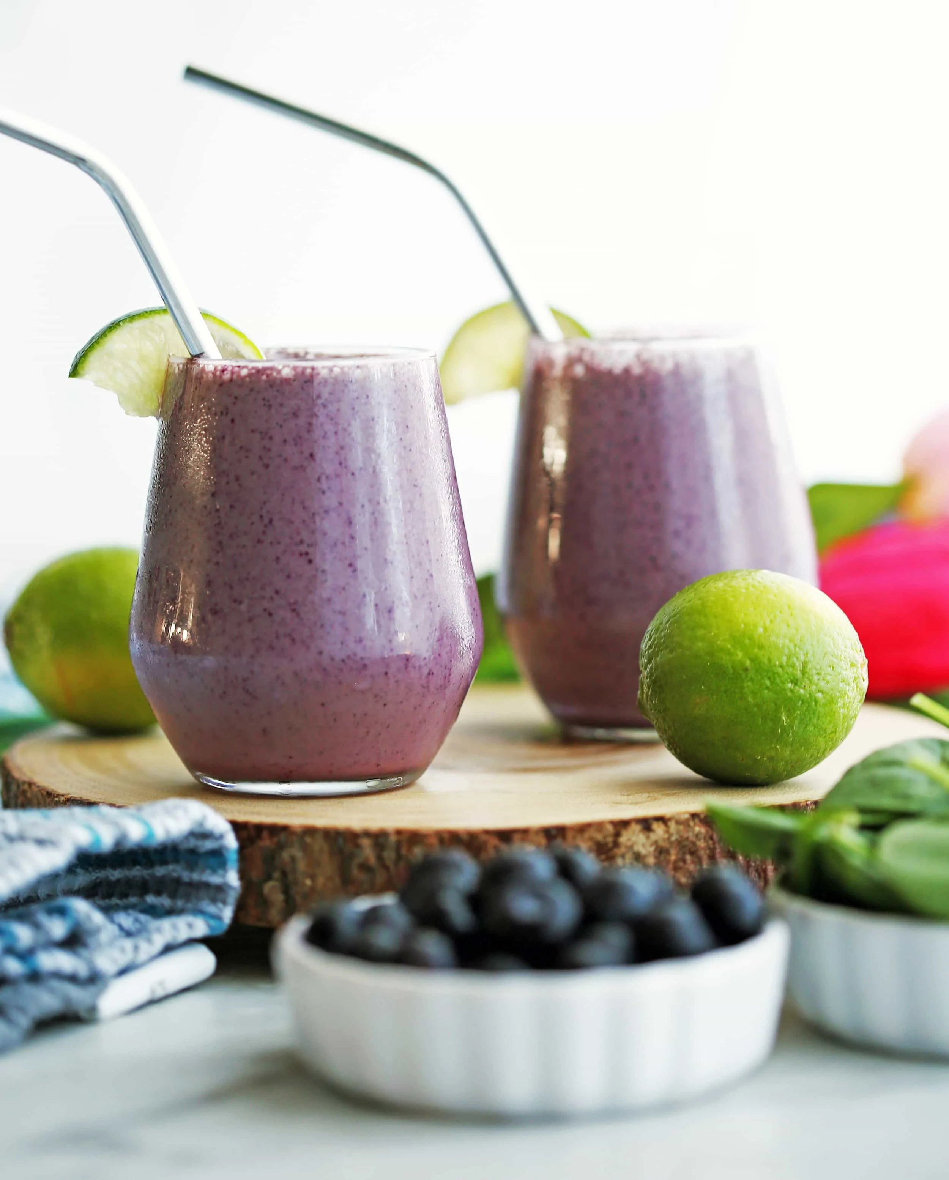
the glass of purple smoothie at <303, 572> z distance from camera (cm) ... 58.6
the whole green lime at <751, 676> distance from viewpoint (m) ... 0.587
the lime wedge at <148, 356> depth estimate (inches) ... 24.6
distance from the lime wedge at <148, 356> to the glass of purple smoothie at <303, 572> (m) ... 0.081
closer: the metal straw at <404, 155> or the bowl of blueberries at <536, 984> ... bowl of blueberries
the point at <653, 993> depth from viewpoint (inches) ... 18.1
